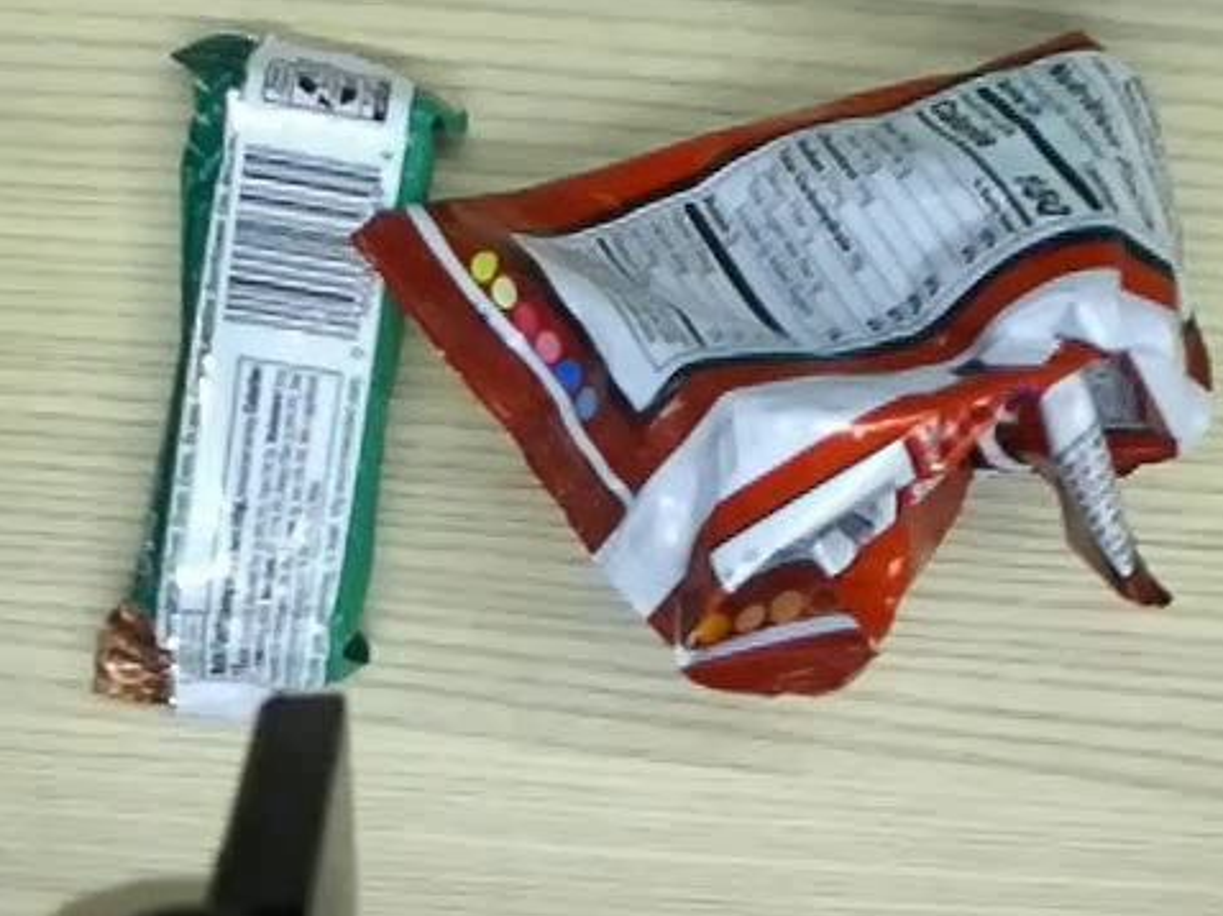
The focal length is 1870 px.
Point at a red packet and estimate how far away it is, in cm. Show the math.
Pixel: (820, 315)
Opposite edges: (534, 471), (1183, 303)
Span in pixels = √((1183 − 534)² + (471 − 303)²) = 670 px
Physical span ≈ 10.9 cm
Depth = focal length × physical span / span in pixels = 1870 × 10.9 / 670 = 30.4 cm
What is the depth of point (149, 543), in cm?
35.1
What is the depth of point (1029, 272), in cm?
29.2
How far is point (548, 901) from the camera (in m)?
0.391
